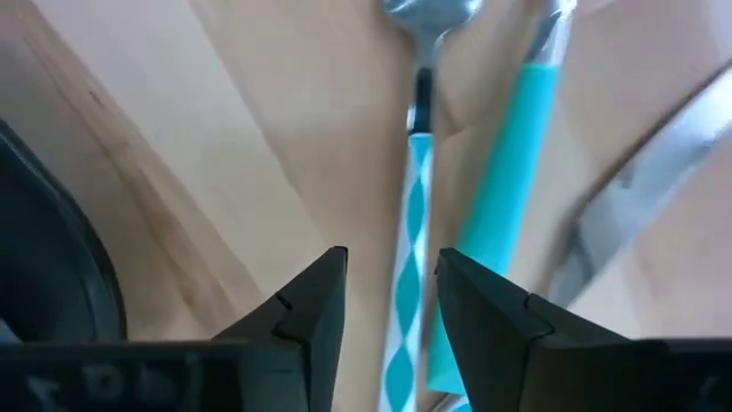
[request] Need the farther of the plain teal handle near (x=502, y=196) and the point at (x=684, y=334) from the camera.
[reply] the point at (x=684, y=334)
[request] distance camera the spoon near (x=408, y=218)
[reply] 12.4 centimetres
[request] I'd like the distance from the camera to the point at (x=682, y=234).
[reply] 12.8 centimetres
